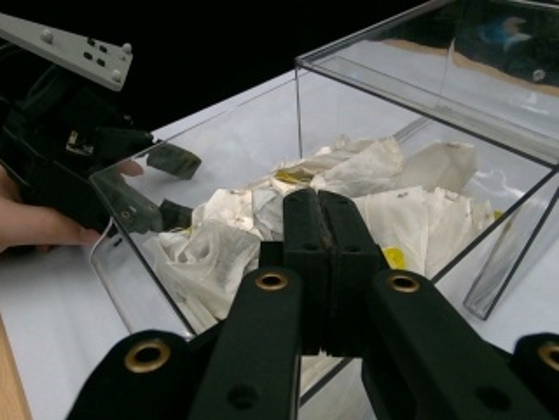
The open box @ x=439, y=112 lies at roughly 7in from the camera.
From the viewpoint of this photo, point x=212, y=238 is 7in away.
In this image, the depth of point x=58, y=305 is roughly 10in.
Between point x=530, y=112 and point x=241, y=317, the lens is nearest to point x=241, y=317.
The estimated depth of point x=210, y=259 from the camera is 7in.
Point x=56, y=140 lies at roughly 9in from the camera.
